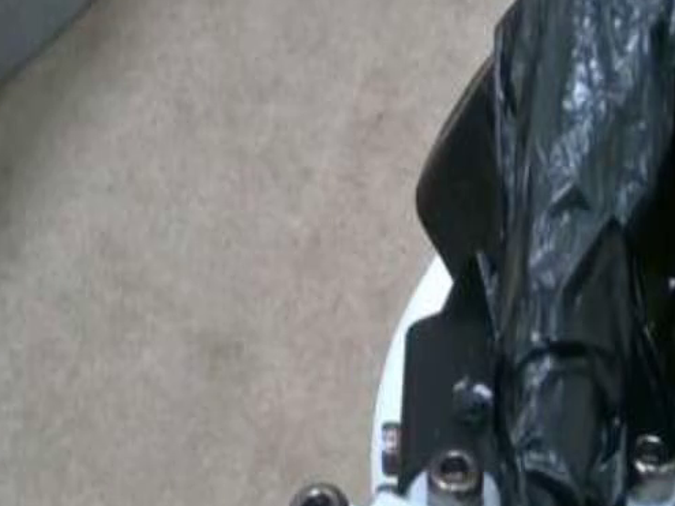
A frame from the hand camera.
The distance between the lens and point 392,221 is 23.7 in.
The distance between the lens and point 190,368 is 21.3 in.
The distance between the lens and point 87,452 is 20.1 in.
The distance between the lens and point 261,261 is 23.2 in.
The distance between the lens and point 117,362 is 21.6 in.
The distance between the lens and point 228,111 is 27.0 in.
